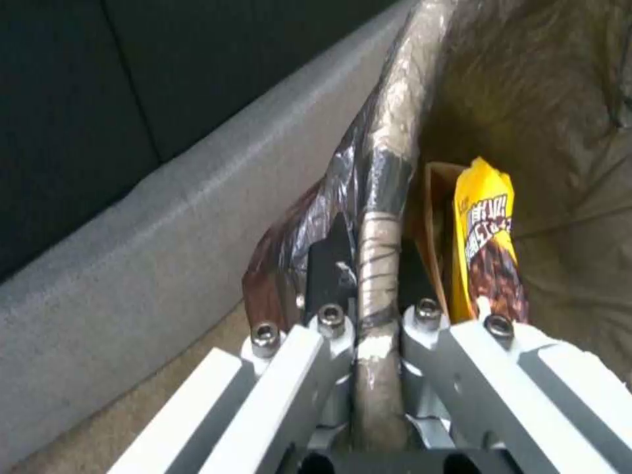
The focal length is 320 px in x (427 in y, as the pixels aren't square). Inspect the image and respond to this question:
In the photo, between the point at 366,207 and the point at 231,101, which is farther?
the point at 231,101

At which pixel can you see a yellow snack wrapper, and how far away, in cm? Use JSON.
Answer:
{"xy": [486, 247], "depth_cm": 20.7}

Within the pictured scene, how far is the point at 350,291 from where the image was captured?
0.345 ft

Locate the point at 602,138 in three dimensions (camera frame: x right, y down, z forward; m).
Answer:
(0.181, -0.047, 0.199)

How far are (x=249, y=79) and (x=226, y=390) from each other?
0.292 m

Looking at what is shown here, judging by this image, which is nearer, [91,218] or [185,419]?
[185,419]

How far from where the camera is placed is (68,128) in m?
0.233

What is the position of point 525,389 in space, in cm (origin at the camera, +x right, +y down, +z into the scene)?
(4.4, 2.4, 6.6)

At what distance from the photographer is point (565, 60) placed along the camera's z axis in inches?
7.03

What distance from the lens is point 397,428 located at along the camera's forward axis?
88mm

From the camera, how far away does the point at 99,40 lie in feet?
0.738

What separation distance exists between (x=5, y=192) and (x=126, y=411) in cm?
21.5

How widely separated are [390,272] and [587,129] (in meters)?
0.192

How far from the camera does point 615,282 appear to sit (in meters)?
0.214

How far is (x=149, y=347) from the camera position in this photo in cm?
34.3

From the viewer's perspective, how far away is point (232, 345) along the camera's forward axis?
0.403 meters

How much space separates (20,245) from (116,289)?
0.068 meters

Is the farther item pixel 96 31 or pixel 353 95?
pixel 353 95
